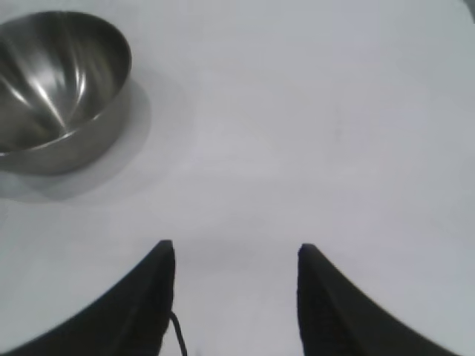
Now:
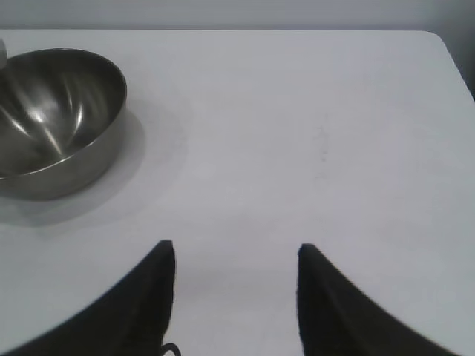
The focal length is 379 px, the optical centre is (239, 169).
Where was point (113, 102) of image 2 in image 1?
[118, 71]
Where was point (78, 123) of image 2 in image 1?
[81, 92]
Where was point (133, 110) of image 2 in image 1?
[138, 80]
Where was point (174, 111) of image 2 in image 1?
[182, 80]
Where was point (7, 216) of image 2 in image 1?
[11, 191]
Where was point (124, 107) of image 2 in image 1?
[129, 77]
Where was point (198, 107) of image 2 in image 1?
[207, 76]
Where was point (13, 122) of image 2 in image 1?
[12, 90]
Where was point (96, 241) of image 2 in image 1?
[103, 219]
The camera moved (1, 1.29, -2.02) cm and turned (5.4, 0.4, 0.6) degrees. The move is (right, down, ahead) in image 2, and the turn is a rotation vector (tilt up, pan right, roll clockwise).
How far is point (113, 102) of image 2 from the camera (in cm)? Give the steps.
Match in image 1: (118, 71)
Lens distortion: small
With the camera's turn undone = (118, 71) rotated by (-5.4, -0.4, -0.6) degrees = (117, 109)
Disparity in y = 109 − 102 = 7 px, too small to triangulate
Depth by eye ≈ 47.7 cm
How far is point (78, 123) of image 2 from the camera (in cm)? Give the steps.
Match in image 1: (81, 92)
Lens distortion: small
With the camera's turn undone = (81, 92) rotated by (-5.4, -0.4, -0.6) degrees = (80, 130)
Disparity in y = 130 − 123 = 7 px, too small to triangulate
Depth by eye ≈ 51.1 cm
